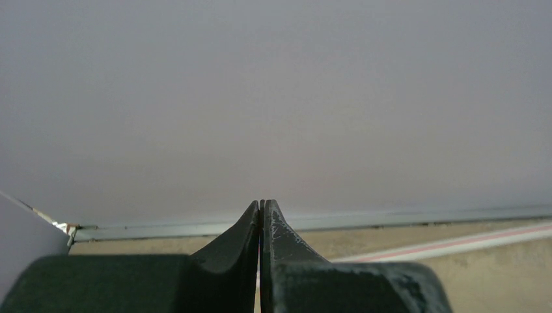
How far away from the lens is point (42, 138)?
32.8 centimetres

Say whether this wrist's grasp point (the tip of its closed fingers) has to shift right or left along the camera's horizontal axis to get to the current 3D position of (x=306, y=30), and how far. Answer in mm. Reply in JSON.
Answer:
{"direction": "right", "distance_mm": 30}

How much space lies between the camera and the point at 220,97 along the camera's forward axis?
288 millimetres

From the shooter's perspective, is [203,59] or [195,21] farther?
[203,59]

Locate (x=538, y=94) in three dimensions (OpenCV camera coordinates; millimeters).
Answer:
(292, -73, 313)

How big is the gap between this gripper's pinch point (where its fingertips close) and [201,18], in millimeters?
166

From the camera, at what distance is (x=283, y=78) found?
27.4 cm

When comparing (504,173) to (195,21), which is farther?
(504,173)

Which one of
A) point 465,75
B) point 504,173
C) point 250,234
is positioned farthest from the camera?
point 504,173

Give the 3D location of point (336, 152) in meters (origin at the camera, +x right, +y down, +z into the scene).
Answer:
(0.075, -0.008, 0.374)

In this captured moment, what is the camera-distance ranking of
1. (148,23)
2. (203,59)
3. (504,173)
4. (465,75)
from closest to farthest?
(148,23) → (203,59) → (465,75) → (504,173)

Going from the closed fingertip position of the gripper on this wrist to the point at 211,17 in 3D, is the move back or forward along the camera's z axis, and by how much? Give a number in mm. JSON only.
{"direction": "forward", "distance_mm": 75}

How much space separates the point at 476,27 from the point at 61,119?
0.422 metres

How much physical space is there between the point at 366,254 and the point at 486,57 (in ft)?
1.150

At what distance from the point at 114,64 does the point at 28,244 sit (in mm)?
404

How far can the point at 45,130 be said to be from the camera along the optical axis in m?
0.316

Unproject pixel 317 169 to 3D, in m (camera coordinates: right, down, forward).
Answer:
(0.054, 0.015, 0.405)

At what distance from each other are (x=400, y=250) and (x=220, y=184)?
13.29 inches

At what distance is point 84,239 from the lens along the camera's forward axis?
20.53 inches

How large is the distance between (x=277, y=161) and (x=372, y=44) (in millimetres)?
192

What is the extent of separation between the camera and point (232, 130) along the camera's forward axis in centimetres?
32.9

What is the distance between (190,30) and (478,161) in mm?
426

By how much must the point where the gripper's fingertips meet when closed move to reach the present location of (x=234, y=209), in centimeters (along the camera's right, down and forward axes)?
(-7.3, 6.4, 34.7)

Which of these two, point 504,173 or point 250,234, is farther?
point 504,173

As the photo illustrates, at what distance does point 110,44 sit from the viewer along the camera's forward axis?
0.777 feet

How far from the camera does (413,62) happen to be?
0.878 feet

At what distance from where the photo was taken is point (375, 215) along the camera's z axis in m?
0.540
